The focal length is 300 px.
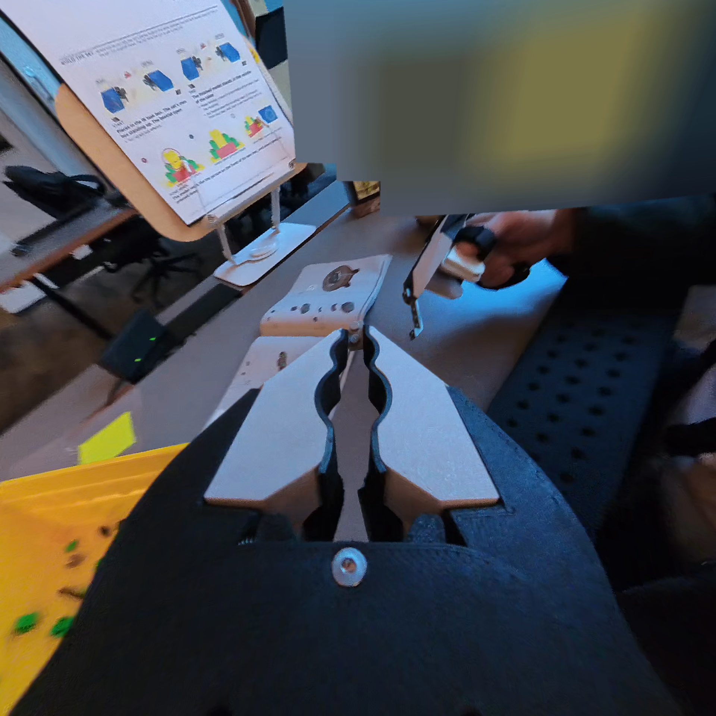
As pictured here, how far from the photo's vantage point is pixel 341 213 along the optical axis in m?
0.715

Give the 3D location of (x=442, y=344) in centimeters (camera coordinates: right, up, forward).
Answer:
(10.3, 1.6, 36.4)

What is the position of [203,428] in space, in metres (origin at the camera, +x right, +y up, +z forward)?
(-0.206, -0.093, 0.399)

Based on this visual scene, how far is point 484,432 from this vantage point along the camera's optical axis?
0.262 feet

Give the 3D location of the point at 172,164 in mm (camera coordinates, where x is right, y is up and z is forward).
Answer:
(-296, 309, 480)

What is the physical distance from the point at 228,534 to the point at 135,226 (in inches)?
73.35

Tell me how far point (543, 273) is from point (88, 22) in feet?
2.321

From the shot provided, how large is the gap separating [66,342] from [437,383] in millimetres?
3511

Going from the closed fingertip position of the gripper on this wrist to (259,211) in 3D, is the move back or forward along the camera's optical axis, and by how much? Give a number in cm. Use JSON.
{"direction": "forward", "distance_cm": 197.7}

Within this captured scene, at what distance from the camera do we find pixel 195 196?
1.635 feet

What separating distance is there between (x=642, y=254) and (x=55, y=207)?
9.382 ft

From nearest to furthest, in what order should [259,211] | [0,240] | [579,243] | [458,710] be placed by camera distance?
1. [458,710]
2. [579,243]
3. [259,211]
4. [0,240]

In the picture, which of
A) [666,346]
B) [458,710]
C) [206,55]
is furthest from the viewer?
[206,55]

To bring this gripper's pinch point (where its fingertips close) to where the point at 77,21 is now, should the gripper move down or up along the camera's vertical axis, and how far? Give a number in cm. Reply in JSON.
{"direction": "up", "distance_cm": 44.5}

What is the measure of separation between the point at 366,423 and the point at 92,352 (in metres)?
2.791

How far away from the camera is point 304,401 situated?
0.090 metres

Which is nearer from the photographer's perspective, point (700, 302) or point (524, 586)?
point (524, 586)

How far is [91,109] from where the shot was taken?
1.381ft

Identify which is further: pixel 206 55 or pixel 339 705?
pixel 206 55

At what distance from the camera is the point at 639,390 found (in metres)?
0.244

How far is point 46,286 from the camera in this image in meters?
1.503

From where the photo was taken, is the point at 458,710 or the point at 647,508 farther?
the point at 647,508

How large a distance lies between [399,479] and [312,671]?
1.39 inches

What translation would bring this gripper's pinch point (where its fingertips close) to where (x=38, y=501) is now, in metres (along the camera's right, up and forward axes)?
(-0.328, -0.162, 0.155)

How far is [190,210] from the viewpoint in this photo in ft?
1.625

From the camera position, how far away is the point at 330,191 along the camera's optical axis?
0.827 metres

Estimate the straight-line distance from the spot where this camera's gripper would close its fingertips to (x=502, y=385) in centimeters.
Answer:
19.7
